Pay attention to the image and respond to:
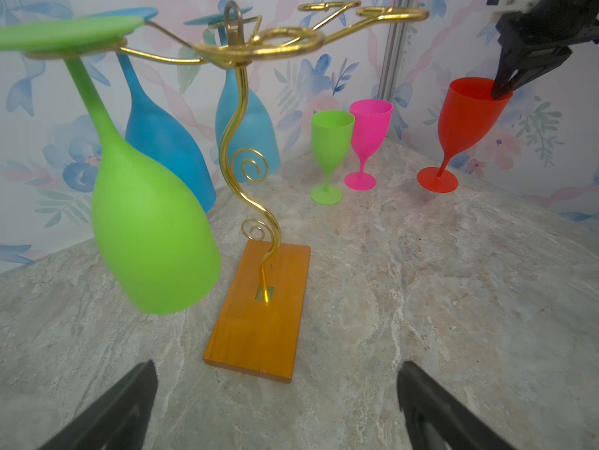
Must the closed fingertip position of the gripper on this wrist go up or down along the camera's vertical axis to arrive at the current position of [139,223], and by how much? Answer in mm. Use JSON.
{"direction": "up", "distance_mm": 54}

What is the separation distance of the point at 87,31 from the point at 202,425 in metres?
0.354

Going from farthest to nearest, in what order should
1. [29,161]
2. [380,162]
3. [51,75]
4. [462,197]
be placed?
[380,162] > [462,197] > [29,161] > [51,75]

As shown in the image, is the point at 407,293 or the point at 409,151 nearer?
the point at 407,293

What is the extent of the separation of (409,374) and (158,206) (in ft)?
0.513

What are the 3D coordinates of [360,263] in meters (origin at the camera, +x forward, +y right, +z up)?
(0.461, 0.107, -0.065)

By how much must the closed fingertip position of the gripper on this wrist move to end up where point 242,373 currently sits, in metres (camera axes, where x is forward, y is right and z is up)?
(0.235, -0.067, -0.132)

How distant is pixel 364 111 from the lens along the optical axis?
57.0 cm

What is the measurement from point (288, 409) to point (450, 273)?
33.2 cm

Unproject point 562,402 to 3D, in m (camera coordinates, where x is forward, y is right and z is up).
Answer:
(0.319, 0.303, -0.192)

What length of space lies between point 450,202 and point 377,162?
0.670 ft

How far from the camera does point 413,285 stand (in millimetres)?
429

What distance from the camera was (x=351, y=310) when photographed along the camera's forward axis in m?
0.397

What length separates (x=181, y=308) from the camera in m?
0.192

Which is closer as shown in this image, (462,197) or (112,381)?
(112,381)

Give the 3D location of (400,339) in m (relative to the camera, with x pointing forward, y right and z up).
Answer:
(0.365, 0.140, -0.151)

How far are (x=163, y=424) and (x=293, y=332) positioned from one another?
18.8 cm

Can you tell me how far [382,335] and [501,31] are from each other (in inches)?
16.40

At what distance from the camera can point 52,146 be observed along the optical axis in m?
0.422

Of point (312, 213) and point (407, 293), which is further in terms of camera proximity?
point (312, 213)

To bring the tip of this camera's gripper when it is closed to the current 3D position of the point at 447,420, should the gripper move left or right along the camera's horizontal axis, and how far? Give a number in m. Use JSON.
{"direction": "right", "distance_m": 0.049}

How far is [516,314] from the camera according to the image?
0.396 metres

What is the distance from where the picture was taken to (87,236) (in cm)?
52.1

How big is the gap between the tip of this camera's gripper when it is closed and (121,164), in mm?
141

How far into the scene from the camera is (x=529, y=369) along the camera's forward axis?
13.49 inches

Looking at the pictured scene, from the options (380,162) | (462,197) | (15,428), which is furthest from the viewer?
(380,162)

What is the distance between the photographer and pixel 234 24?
0.189 meters
